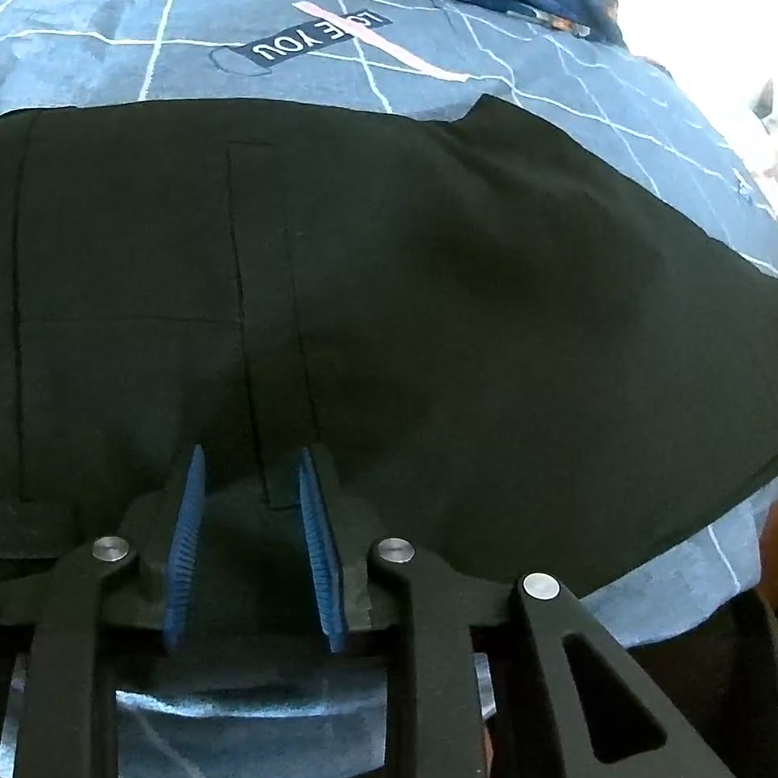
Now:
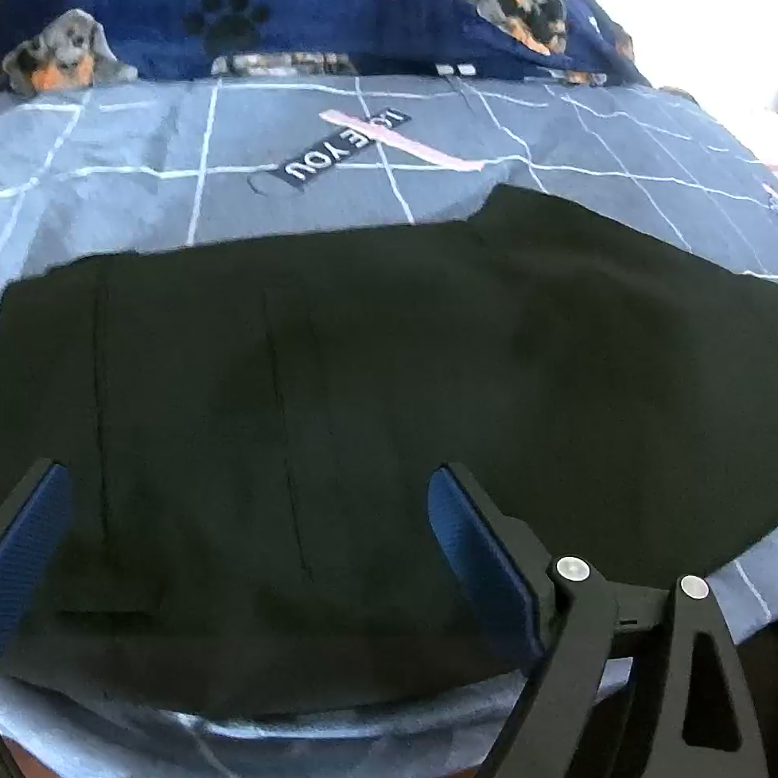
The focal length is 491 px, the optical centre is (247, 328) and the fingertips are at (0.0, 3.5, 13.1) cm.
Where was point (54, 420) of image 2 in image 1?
out of view
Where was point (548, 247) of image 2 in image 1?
[536, 163]
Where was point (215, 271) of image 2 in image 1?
[175, 124]
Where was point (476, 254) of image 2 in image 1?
[464, 152]
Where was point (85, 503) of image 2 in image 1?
out of view
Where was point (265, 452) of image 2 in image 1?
[214, 337]
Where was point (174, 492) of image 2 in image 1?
[103, 389]
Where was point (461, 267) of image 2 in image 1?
[451, 162]
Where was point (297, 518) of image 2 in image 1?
[255, 424]
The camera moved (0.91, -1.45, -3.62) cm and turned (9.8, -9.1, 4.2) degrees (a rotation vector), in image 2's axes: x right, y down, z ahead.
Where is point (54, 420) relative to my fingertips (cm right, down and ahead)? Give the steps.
In image 1: out of view, so can't triangulate
Estimated depth ≈ 16.1 cm
Right of the camera ≈ -6.8 cm
Down from the camera ≈ 3.2 cm
From the fingertips = (right, down, depth) - fingertips = (-6.8, 3.2, 16.1) - (0.0, 3.5, 13.1) = (-6.8, -0.3, 3.0) cm
Between the fingers? no
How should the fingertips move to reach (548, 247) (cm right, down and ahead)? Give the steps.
In image 1: (536, 163)
Lens distortion: significant, but it mostly cancels in the depth
With the camera's turn undone = (536, 163) rotated by (-9.8, 9.1, -4.2) degrees = (624, 215)
Shift in x = 624 - 548 = 76 px
Pixels from centre = 624 - 247 = 377 px
Depth = (focal length · move right - pixels from centre · move ahead) / shift = (491 · 0.91 - 377 · (-3.62)) / 76 = (446.81 - (-1364.74)) / 76 = 1811.55 / 76 = 23.8 cm
Right of the camera ≈ 17.1 cm
Down from the camera ≈ -4.6 cm
From the fingertips = (right, down, depth) - fingertips = (17.1, -4.6, 23.8) - (0.0, 3.5, 13.1) = (17.1, -8.1, 10.7) cm
Between the fingers? no
